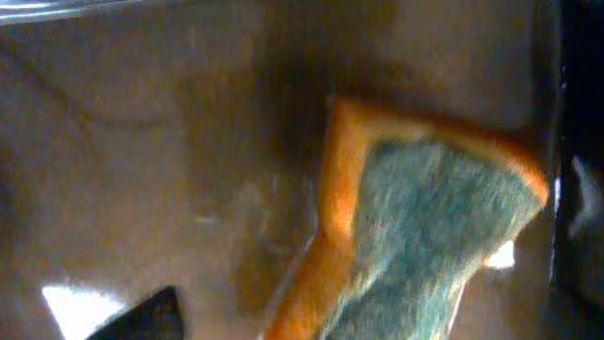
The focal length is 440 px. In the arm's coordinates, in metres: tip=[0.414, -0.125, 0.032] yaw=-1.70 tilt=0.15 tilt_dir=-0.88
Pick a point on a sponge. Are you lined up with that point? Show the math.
Sponge: at (435, 190)
Where the gripper would land: (363, 306)
Gap right in the picture ≈ 0.016 m
Gap up in the picture ≈ 0.025 m
Picture right, in the arm's axes = (cos(yaw), sin(yaw)) = (cos(-1.70), sin(-1.70)) = (-0.129, -0.992)
Picture up, in the arm's axes = (-sin(yaw), cos(yaw)) = (0.992, -0.129)
Move = gap right · picture right + gap up · picture up = 0.016 · (-0.129, -0.992) + 0.025 · (0.992, -0.129) = (0.023, -0.019) m
Target = tip + move = (0.414, -0.125) + (0.023, -0.019) = (0.437, -0.144) m
Length of the move = √(0.023² + (-0.019)²) = 0.030 m
Lined up (within 0.02 m)? 0.030 ≥ 0.02, so no
